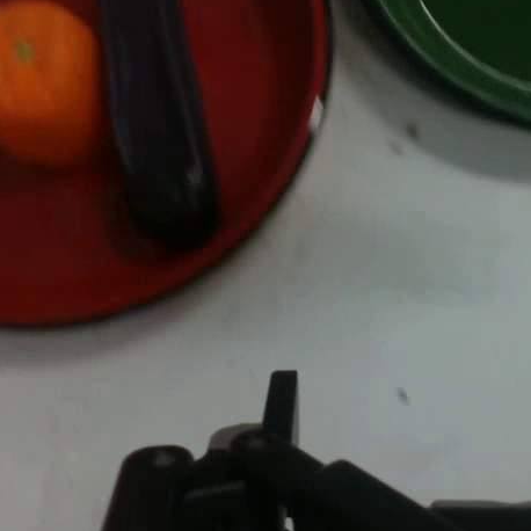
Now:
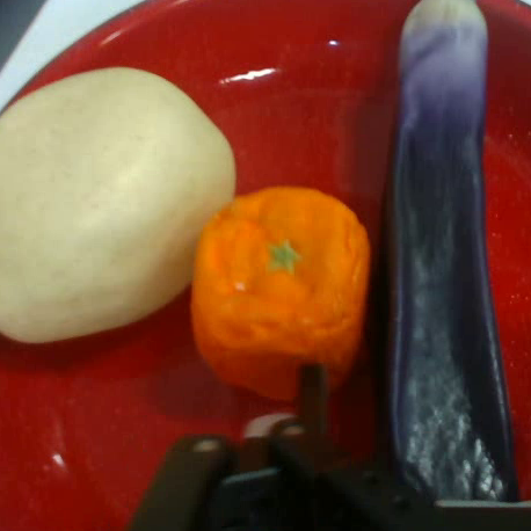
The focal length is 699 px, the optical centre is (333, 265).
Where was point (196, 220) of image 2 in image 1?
out of view
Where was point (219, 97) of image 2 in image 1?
out of view
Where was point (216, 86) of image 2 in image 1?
out of view
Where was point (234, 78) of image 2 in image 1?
out of view
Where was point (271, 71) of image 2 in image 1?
out of view
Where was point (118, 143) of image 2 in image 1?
out of view
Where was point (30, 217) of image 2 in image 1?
out of view
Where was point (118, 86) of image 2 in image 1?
out of view
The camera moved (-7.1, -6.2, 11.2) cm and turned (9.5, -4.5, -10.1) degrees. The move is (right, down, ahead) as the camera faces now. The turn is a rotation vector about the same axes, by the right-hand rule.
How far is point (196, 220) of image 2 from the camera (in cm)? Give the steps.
Match in image 1: out of view, so can't triangulate
Estimated depth ≈ 21.7 cm
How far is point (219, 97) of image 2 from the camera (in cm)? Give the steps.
Match in image 1: out of view, so can't triangulate
Estimated depth ≈ 27.0 cm
